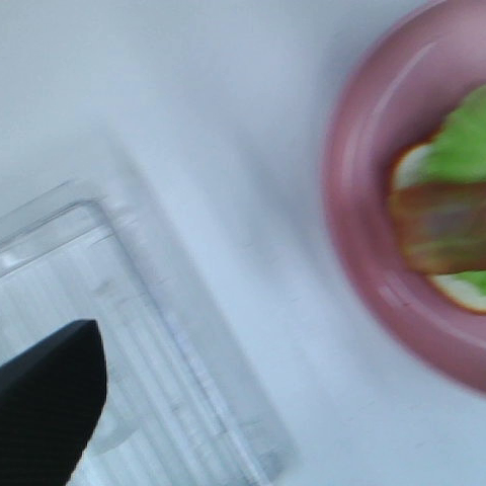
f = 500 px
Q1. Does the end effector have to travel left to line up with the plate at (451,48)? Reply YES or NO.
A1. NO

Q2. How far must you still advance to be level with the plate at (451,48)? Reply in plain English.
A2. Along the tool axis, the plate at (451,48) sits beyond the tool tip by 6.7 in.

